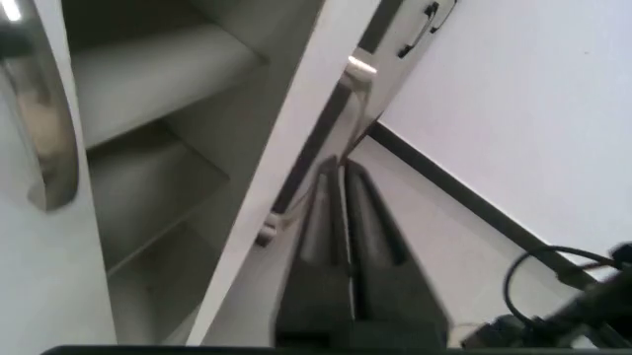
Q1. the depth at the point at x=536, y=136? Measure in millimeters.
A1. 990 millimeters.

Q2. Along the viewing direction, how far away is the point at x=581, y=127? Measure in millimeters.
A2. 918 millimeters.

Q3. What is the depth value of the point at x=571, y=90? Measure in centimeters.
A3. 89.1 centimeters.

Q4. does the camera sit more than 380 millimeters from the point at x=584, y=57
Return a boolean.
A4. True

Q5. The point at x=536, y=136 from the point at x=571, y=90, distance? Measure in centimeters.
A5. 15.6 centimeters.

